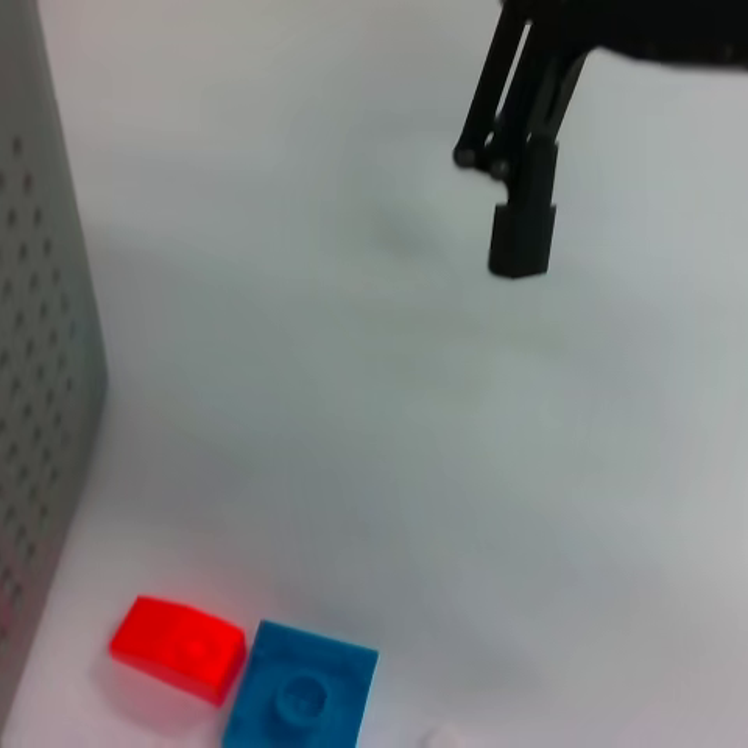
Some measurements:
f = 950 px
The camera is separated from the red block at pixel x=179, y=647 by 0.235 meters.
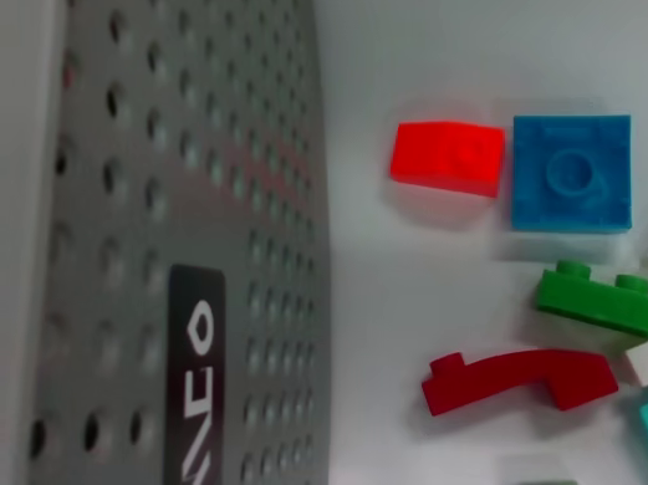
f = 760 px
The camera is separated from the red block at pixel x=448, y=156 by 0.211 meters.
